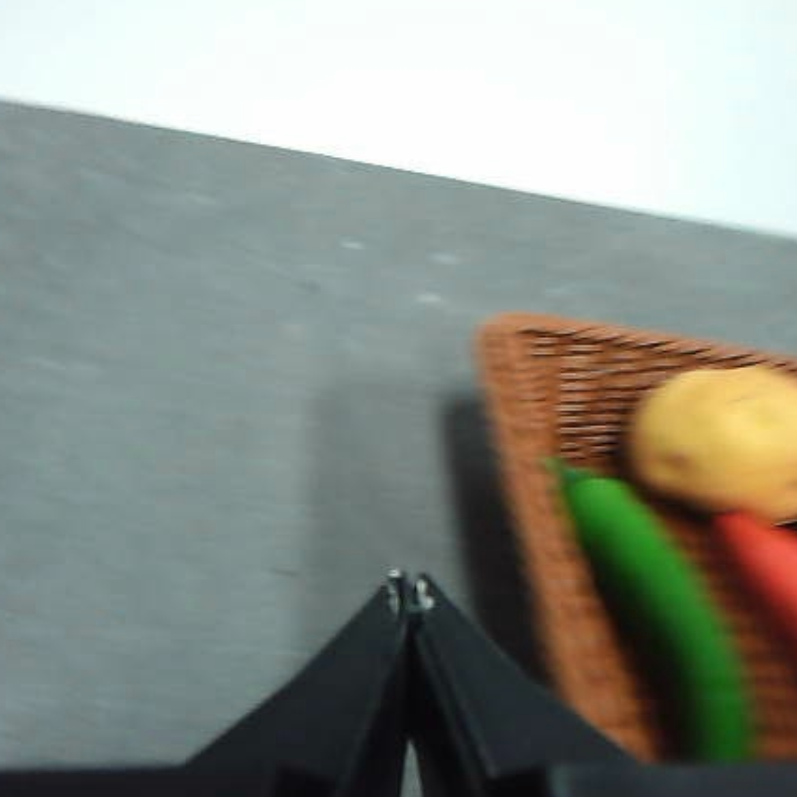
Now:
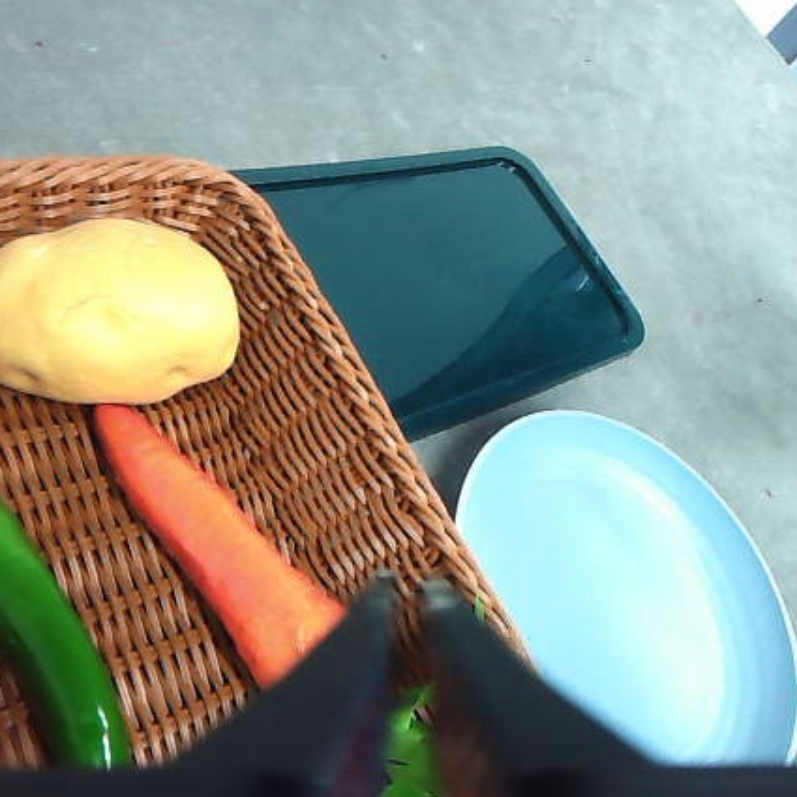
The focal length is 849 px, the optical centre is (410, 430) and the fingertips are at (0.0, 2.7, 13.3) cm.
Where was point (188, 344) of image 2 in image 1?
out of view
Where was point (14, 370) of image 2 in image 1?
[665, 462]
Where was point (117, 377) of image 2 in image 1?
[755, 470]
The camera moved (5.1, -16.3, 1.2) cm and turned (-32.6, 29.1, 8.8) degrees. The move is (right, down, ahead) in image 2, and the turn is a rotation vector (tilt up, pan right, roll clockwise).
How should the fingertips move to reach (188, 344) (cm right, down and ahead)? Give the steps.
Same point in image 1: out of view, so can't triangulate
Estimated depth ≈ 29.9 cm
Right of the camera = (x − centre x) × depth ÷ focal length = (188 − 410) × 29.9 ÷ 849 = -7.8 cm
Down from the camera = (y − centre y) × depth ÷ focal length = (344 − 430) × 29.9 ÷ 849 = -3.0 cm
From the fingertips = (right, down, depth) − fingertips = (-7.8, -3.0, 29.9) − (0.0, 2.7, 13.3) = (-7.8, -5.7, 16.6) cm
If I closed now, would that point be between the fingertips? no
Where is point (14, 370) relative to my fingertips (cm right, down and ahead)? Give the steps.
Same point in image 1: (665, 462)
Lens distortion: small
Without the rotation = (665, 462) rotated by (32.6, -29.1, -8.8) degrees = (176, -85)
Disparity in y = -85 − 370 = -455 px
Pixels from centre = -85 − 430 = -515 px
Depth = (focal length × move down − pixels from centre × move ahead) ÷ disparity = (849 × (-16.3) − (-515) × 1.2) ÷ (-455) = (-13838.7 − (-618)) ÷ (-455) = -13220.7 ÷ (-455) = 29.1 cm
Right of the camera = (x − centre x) × depth ÷ focal length = (14 − 410) × 29.1 ÷ 849 = -13.6 cm
Down from the camera = (y − centre y) × depth ÷ focal length = (370 − 430) × 29.1 ÷ 849 = -2.1 cm
From the fingertips = (right, down, depth) − fingertips = (-13.6, -2.1, 29.1) − (0.0, 2.7, 13.3) = (-13.6, -4.8, 15.8) cm
If I closed now, would that point be between the fingertips? no
